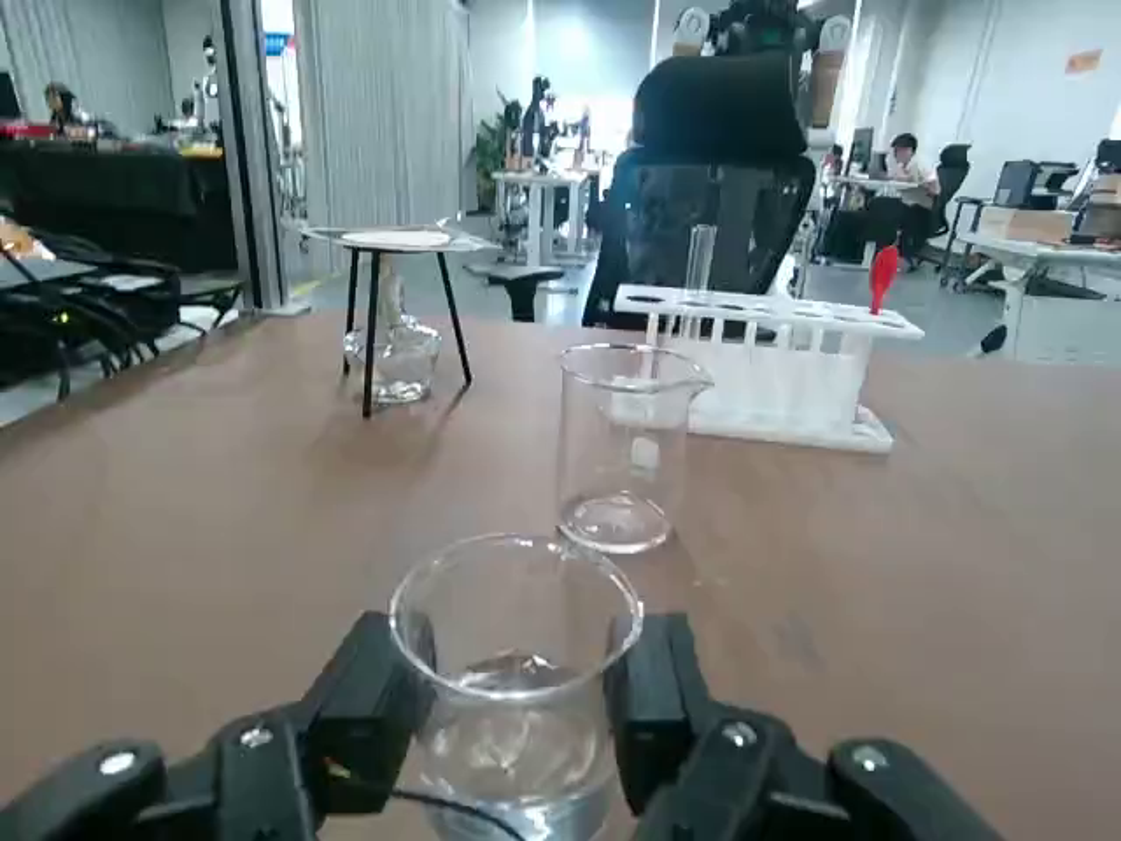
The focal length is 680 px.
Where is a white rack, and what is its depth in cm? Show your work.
Pixel: (789, 389)
Edges: (756, 438), (771, 296)
Apparent size = sqrt((771 - 756)**2 + (438 - 296)**2) = 143 px
Physical size ~ 11.0 cm
Distance = focal length * physical size / apparent size = 680 * 11.0 / 143 = 52.3 cm
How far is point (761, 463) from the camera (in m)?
0.486
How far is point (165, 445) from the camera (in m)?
0.459
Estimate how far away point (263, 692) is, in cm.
26.2
